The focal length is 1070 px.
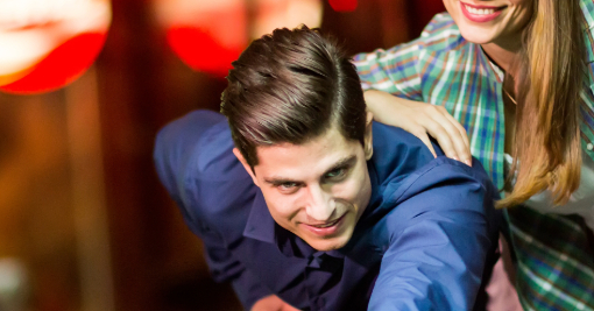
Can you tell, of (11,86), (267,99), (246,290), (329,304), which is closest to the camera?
(267,99)

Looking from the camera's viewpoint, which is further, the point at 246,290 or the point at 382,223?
the point at 246,290

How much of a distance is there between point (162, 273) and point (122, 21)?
1.59 metres

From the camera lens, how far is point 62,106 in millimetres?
6990

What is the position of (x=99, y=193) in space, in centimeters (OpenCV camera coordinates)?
(-127, 25, 685)

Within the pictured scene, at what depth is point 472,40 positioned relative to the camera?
7.26 feet

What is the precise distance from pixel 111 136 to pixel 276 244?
4.69 metres

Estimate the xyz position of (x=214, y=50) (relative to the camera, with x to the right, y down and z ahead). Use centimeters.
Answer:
(-46, -58, 596)

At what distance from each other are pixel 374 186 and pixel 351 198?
0.15 meters

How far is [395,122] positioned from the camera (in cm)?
230

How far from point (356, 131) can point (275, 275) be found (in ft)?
1.57

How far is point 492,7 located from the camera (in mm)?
2178

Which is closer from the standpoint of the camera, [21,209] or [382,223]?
[382,223]

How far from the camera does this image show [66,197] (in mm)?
6935

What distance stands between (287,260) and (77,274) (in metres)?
4.90

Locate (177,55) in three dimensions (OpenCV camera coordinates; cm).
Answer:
(-70, -58, 624)

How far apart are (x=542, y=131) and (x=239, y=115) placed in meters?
0.62

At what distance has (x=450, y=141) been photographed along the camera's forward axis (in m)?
2.23

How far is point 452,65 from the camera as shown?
244cm

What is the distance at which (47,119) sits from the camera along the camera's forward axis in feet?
22.9

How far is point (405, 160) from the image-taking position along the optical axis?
215cm

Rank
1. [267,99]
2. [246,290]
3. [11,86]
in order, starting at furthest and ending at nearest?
[11,86] > [246,290] > [267,99]

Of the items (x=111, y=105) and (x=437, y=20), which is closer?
(x=437, y=20)
